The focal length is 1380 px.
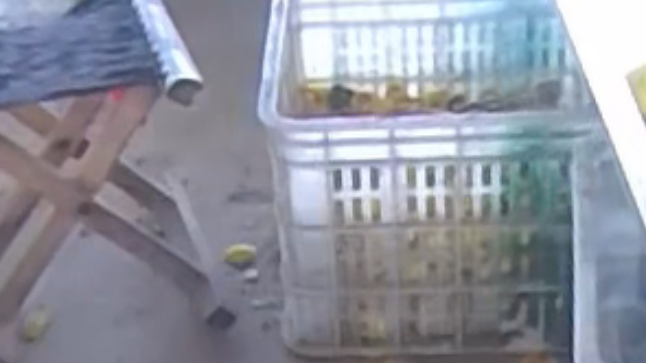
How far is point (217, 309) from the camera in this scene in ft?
5.04

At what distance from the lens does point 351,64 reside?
1.68m

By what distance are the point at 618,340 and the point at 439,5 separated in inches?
22.19

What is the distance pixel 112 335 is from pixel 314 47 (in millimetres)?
425

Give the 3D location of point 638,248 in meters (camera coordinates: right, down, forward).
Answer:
(0.292, 0.062, 1.322)

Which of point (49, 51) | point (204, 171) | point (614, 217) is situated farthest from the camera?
point (204, 171)

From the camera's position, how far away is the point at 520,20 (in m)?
1.63

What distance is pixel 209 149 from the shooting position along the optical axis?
6.175 feet

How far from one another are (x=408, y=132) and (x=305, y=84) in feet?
1.18

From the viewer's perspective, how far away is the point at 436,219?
1397 millimetres

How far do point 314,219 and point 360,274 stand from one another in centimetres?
8.2

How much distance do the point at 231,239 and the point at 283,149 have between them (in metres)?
0.37

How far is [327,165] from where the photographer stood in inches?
53.61

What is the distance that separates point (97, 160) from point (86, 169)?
3.4 cm

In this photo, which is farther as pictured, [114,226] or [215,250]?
[215,250]

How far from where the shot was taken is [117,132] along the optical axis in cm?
147.1

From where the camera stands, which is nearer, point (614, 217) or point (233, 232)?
point (614, 217)

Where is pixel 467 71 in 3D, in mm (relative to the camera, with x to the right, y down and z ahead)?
(173, -133, 1681)

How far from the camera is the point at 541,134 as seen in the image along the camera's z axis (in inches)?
52.10

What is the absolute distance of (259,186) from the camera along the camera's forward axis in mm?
1795

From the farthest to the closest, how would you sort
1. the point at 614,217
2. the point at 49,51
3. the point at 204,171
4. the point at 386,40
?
the point at 204,171 > the point at 386,40 > the point at 49,51 > the point at 614,217

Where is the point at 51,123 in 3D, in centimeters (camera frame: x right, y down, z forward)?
(-30.6, -6.5, 154.0)

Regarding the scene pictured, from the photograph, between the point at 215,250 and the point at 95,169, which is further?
the point at 215,250
